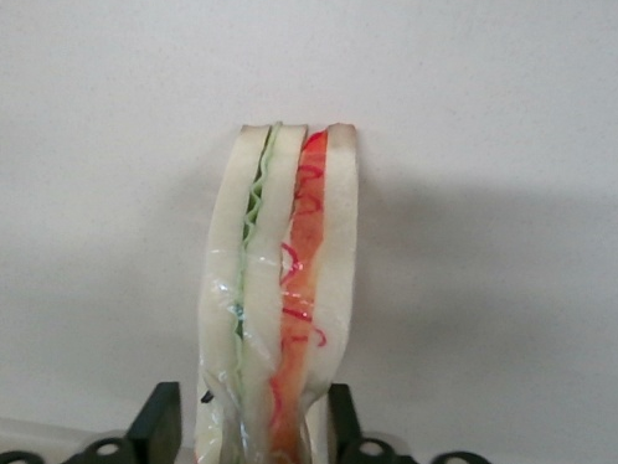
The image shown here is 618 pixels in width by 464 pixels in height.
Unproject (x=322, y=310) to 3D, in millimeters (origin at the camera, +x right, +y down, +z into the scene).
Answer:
(4, 24, 146)

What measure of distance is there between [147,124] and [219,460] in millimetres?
132

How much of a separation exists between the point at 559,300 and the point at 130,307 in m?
0.190

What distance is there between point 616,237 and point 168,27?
0.198 m

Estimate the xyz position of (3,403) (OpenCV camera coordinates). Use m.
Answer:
(-0.157, 0.088, 0.236)

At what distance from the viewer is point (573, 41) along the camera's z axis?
183mm

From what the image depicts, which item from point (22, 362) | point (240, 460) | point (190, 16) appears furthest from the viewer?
point (22, 362)

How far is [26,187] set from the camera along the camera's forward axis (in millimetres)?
206

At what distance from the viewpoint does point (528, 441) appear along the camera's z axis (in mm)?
229

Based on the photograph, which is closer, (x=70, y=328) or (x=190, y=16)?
(x=190, y=16)

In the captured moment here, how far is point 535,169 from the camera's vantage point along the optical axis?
0.195 metres

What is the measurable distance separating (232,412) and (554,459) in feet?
0.578

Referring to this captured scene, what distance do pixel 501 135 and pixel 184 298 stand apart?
0.493 feet

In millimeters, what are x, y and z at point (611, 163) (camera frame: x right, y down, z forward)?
(118, -27, 193)

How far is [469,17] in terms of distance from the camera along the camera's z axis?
0.182 metres

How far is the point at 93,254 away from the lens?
21.2 centimetres

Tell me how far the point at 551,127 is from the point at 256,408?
0.500 feet

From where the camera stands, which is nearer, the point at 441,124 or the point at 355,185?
the point at 355,185

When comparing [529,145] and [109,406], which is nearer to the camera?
[529,145]

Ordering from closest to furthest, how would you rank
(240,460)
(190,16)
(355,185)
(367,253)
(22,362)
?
(240,460), (355,185), (190,16), (367,253), (22,362)

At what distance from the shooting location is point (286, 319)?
145 millimetres

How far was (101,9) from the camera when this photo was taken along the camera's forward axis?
7.30 inches

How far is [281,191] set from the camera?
0.527ft
